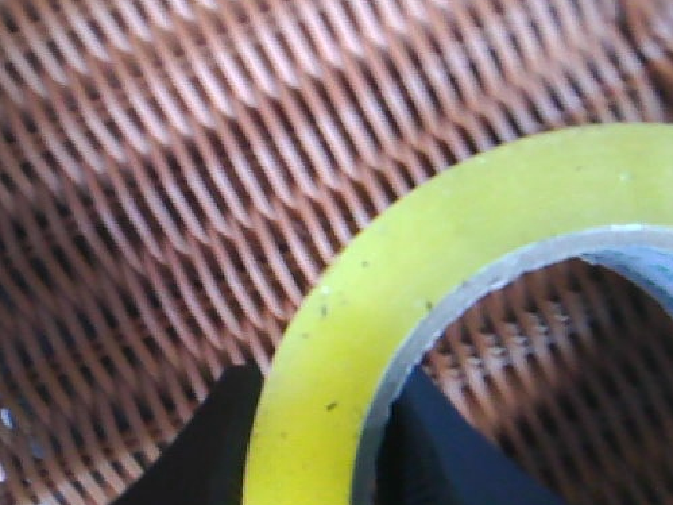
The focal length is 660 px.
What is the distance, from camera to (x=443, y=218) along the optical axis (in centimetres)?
9.0

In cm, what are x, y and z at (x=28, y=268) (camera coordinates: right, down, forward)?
(-7.3, 0.4, 15.7)

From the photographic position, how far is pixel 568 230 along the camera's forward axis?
8.9cm

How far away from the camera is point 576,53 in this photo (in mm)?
151

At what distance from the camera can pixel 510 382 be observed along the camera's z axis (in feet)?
0.51

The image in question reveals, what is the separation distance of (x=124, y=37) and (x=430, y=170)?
0.257ft

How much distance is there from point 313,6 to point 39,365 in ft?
0.35

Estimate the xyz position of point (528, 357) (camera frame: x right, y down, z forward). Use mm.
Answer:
(45, 24, 156)

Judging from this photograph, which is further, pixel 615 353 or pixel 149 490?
pixel 615 353

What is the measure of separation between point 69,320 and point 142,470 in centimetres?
3.9

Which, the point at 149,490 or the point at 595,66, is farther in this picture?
the point at 595,66

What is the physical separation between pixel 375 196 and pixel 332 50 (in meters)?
0.04

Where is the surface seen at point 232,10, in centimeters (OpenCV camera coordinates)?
(-2.4, -5.7, 15.3)

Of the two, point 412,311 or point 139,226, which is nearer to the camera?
point 412,311

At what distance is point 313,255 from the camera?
0.16m

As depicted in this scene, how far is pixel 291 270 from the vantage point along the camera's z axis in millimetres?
157

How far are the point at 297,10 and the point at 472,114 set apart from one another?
0.05 metres

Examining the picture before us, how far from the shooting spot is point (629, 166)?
0.292 feet

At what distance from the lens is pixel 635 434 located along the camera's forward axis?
156mm

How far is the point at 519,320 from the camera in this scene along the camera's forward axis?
156 mm

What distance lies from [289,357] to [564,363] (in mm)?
89
